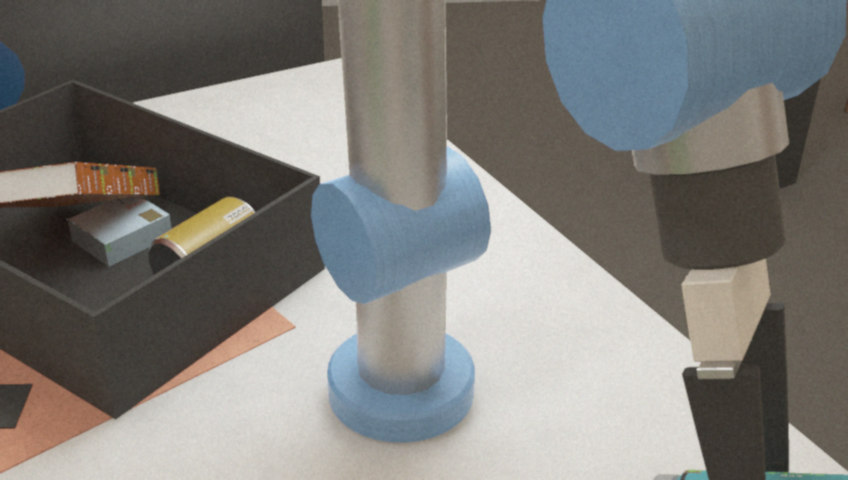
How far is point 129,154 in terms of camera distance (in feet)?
4.235

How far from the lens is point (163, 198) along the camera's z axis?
129.1cm

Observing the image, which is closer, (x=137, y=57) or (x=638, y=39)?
(x=638, y=39)

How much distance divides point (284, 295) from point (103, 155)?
1.198ft

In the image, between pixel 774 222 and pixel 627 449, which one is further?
pixel 627 449

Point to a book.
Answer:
[74,184]

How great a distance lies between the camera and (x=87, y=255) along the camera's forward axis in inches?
46.72

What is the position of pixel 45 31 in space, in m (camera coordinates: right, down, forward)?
(-0.551, -0.303, 1.527)

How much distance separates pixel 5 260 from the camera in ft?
3.862

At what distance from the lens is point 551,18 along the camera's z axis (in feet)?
1.836

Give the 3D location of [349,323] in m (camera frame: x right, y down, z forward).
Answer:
(-0.078, 0.087, 1.096)

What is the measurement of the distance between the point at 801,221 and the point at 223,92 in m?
1.472

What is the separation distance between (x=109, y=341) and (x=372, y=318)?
23.5 cm

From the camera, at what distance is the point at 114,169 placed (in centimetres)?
113.0

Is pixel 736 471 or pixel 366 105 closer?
pixel 736 471

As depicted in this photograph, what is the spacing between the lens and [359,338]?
0.947 m

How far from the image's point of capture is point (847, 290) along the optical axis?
2204 mm

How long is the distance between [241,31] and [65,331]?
84.3 centimetres
